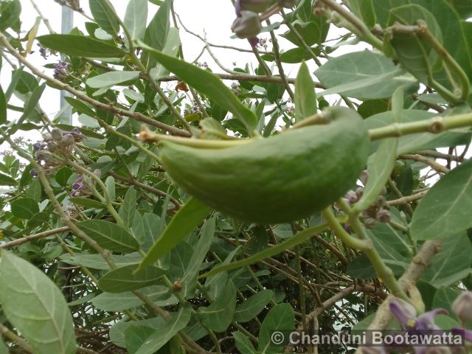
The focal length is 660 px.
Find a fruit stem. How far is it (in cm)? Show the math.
Position in the image: (189, 141)
Edges: (139, 136), (253, 140)
Apparent size = √((253 − 139)² + (140 − 136)²) = 114 px
True size ≈ 5.1 cm
Distance = focal length × true size / apparent size = 660 × 5.1 / 114 = 29.5 cm
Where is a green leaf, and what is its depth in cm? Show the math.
Position in the image: (268, 251)
Edges: (199, 277), (326, 227)
Apparent size = √((326 − 199)² + (277 − 227)²) = 136 px
True size ≈ 7.1 cm
Distance = focal length × true size / apparent size = 660 × 7.1 / 136 = 34.5 cm
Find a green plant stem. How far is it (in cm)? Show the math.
Position in the image: (373, 253)
Edges: (340, 199), (408, 301)
Apparent size = √((408 − 340)² + (301 − 199)²) = 123 px
True size ≈ 6.5 cm
Distance = focal length × true size / apparent size = 660 × 6.5 / 123 = 34.9 cm
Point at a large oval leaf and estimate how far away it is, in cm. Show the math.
Position in the image: (80, 46)
Edges: (36, 38), (124, 53)
Apparent size = √((124 − 36)² + (53 − 38)²) = 89 px
True size ≈ 7.5 cm
Distance = focal length × true size / apparent size = 660 × 7.5 / 89 = 55.6 cm
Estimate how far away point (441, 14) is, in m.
0.403
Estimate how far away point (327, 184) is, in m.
0.291
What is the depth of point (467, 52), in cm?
40.2
